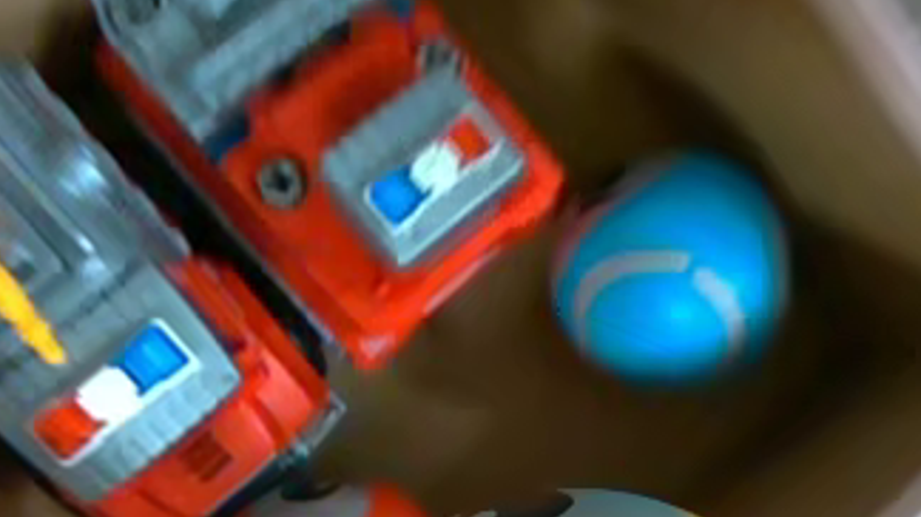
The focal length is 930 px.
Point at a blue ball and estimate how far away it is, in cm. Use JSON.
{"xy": [672, 262], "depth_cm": 20.4}
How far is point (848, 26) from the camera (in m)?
0.172
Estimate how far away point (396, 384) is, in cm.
25.1
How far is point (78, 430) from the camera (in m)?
0.167
